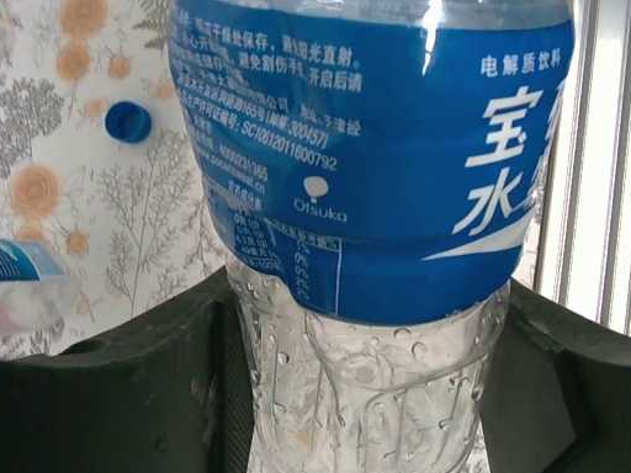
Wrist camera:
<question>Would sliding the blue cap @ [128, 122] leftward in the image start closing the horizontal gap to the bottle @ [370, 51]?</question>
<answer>no</answer>
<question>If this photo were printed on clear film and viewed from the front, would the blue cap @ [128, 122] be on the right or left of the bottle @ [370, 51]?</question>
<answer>left</answer>
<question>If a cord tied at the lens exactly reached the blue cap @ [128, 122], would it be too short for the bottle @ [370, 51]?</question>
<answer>no</answer>
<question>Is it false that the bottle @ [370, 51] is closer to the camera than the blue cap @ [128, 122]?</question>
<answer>no</answer>
